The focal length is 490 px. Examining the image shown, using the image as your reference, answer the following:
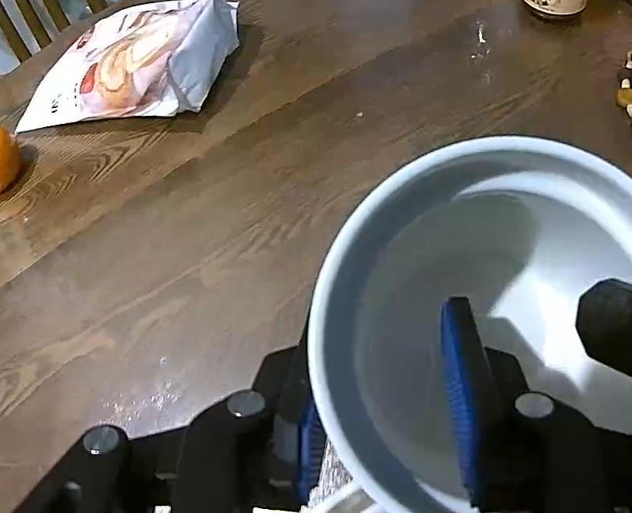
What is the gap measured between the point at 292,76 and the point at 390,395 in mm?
315

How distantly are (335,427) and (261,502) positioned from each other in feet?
0.062

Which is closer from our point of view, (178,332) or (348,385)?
(348,385)

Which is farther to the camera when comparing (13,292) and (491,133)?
(13,292)

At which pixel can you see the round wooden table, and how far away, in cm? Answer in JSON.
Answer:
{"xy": [256, 179], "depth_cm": 32.3}

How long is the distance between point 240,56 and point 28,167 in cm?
22.7

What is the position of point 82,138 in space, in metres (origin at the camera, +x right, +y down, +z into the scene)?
(-0.213, -0.097, 0.394)

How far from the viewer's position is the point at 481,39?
34.4cm

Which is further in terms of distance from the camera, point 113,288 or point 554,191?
point 113,288

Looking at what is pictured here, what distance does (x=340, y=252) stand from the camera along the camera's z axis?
0.302ft

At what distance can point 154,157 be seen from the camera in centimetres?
35.8

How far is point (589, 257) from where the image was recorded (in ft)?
0.347

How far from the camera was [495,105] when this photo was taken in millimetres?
309

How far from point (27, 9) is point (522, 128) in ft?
3.817

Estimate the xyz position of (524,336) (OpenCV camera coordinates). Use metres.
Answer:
(0.059, 0.024, 0.130)

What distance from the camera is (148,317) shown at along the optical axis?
29.3cm

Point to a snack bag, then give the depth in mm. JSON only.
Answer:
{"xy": [137, 66], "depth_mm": 331}

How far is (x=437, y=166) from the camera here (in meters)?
0.096

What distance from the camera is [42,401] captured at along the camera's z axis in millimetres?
282

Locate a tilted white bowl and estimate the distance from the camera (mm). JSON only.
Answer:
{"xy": [510, 283], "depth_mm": 127}
